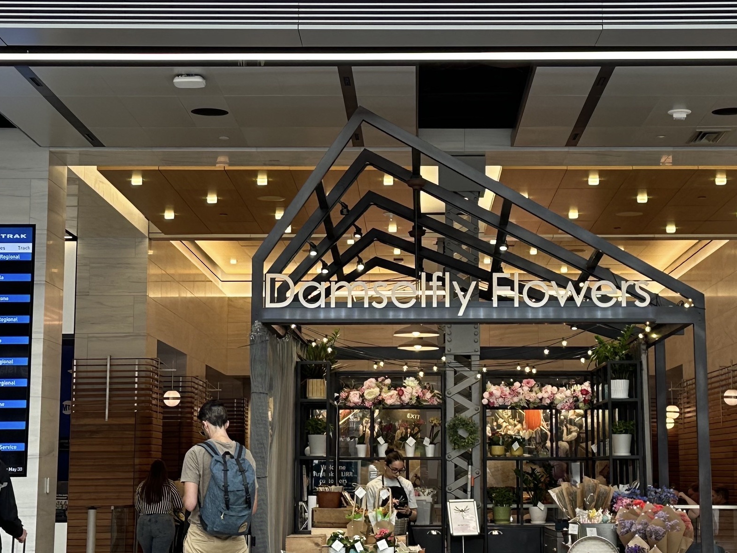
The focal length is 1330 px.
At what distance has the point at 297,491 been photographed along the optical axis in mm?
10994

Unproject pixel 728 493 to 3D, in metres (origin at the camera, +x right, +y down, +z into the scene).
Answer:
(4.81, 2.89, 17.69)

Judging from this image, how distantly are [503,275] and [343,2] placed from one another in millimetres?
2094

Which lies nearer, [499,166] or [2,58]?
[2,58]

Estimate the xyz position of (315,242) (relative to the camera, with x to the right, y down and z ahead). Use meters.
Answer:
(-0.49, -0.32, 12.51)

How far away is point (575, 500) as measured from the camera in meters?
10.5

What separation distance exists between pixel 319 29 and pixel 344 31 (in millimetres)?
155

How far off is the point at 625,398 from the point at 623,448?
1.37 feet

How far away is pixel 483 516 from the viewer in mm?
11202

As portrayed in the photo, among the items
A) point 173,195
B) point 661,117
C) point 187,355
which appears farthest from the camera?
point 187,355

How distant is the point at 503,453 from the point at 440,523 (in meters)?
0.86

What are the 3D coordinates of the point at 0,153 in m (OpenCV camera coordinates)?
(-3.21, -1.07, 11.78)

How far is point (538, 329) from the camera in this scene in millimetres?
15525

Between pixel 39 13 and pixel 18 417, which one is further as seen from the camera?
pixel 18 417

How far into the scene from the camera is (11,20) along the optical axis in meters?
8.17

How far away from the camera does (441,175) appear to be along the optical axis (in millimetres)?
12039

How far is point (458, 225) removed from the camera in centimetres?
1287

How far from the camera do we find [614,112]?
1046cm

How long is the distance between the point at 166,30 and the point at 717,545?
28.0ft

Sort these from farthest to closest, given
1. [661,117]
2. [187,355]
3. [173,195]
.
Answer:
[187,355] > [173,195] > [661,117]

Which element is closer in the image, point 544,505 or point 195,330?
point 544,505

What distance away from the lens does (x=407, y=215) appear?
10.7m

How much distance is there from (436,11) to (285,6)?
3.04ft
